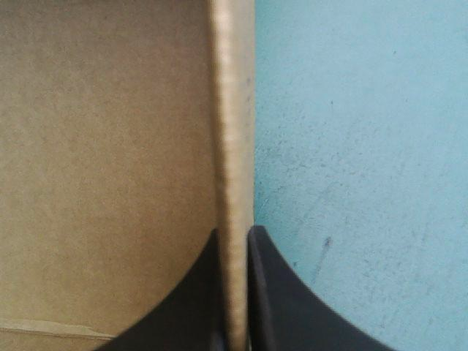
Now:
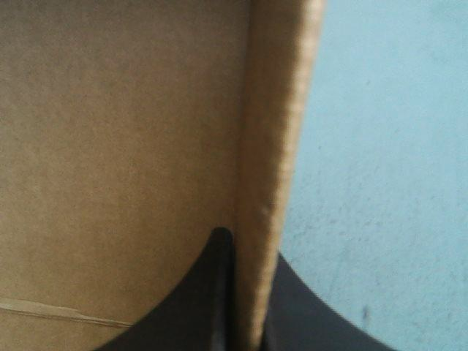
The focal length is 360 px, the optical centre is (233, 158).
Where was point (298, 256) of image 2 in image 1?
[286, 185]
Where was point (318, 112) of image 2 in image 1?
[338, 73]
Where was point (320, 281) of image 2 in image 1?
[298, 208]
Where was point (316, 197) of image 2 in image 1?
[315, 143]
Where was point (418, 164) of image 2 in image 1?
[417, 134]
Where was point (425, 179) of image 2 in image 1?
[419, 148]
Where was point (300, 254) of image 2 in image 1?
[288, 183]
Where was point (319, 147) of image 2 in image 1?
[331, 102]
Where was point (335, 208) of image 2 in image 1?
[329, 154]
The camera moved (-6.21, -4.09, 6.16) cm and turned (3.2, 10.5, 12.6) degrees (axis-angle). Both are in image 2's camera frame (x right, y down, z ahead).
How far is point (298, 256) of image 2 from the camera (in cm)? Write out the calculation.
Match in image 1: (286, 185)
Lens distortion: small
With the camera's turn undone = (286, 185) rotated by (-3.2, -10.5, -12.6) degrees = (227, 200)
Parallax in x = 227 - 298 = -71 px
Pixels from centre = 227 - 233 = -6 px
Depth = (focal length * move right - pixels from centre * move ahead) / parallax = (360 * (-6.21) - (-6) * 6.16) / (-71) = (-2235.6 - (-36.96)) / (-71) = -2198.64 / (-71) = 31.0 cm
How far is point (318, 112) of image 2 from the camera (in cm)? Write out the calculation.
Match in image 1: (338, 73)
Lens distortion: small
With the camera's turn undone = (338, 73) rotated by (-3.2, -10.5, -12.6) degrees = (251, 83)
Parallax in x = 251 - 318 = -67 px
Pixels from centre = 251 - 233 = 18 px
Depth = (focal length * move right - pixels from centre * move ahead) / parallax = (360 * (-6.21) - 18 * 6.16) / (-67) = (-2235.6 - 110.88) / (-67) = -2346.48 / (-67) = 35.0 cm
